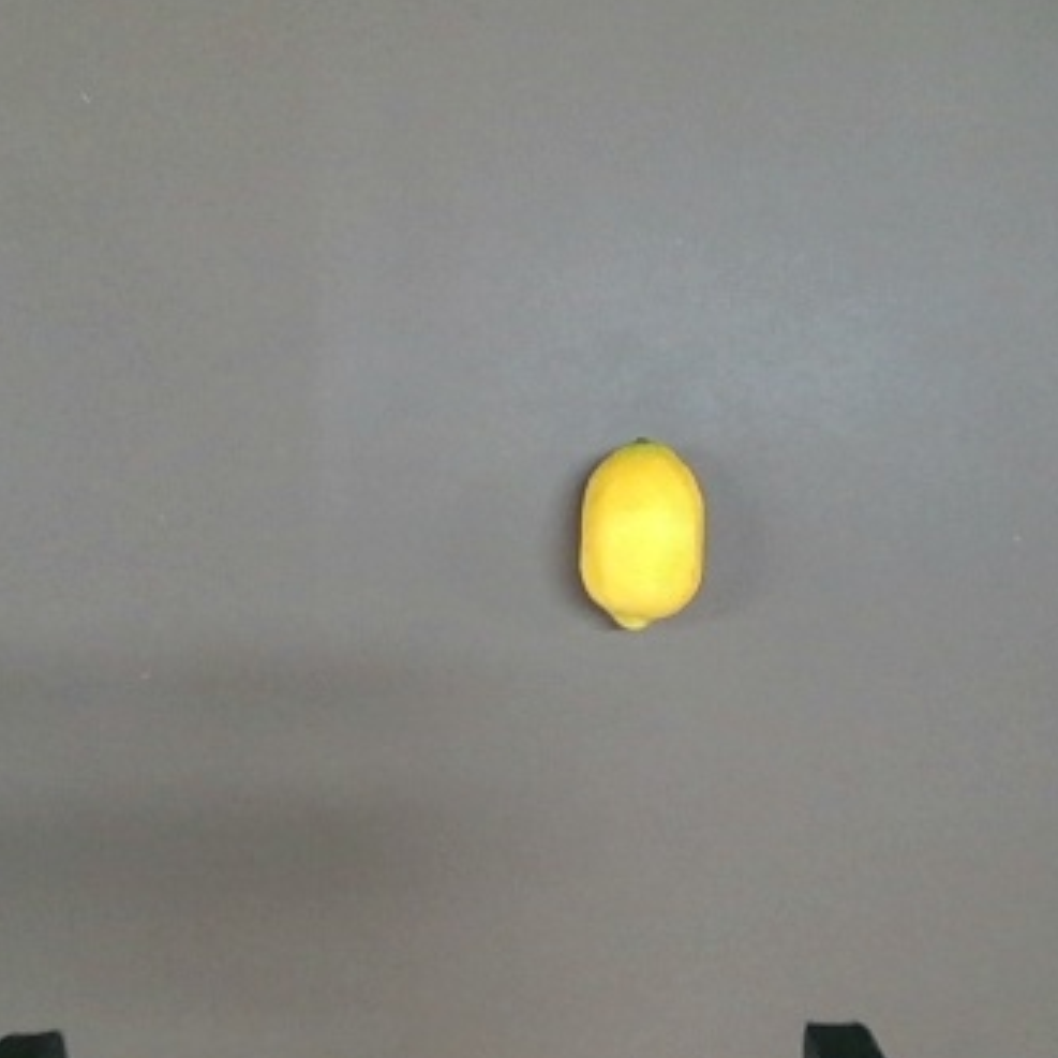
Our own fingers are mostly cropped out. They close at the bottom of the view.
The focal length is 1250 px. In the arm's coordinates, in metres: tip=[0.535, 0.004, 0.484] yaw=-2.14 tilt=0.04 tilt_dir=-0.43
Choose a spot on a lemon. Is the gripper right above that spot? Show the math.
Lemon: pixel (644, 503)
Going straight down, the gripper lands at: (495, 638)
Error right in the image ≈ 0.072 m
Error up in the image ≈ 0.069 m
Image right, in the arm's axes = (cos(yaw), sin(yaw)) = (cos(-2.14), sin(-2.14)) = (-0.539, -0.842)
Image up, in the arm's axes = (-sin(yaw), cos(yaw)) = (0.842, -0.539)
Move = error right * image right + error up * image up = 0.072 * (-0.539, -0.842) + 0.069 * (0.842, -0.539) = (0.019, -0.098) m
Goal = tip + move = (0.535, 0.004) + (0.019, -0.098) = (0.554, -0.094) m
Distance to move = sqrt(0.019^2 + (-0.098)^2) = 0.100 m
Lined up (within 0.02 m)? 0.100 >= 0.02, so no
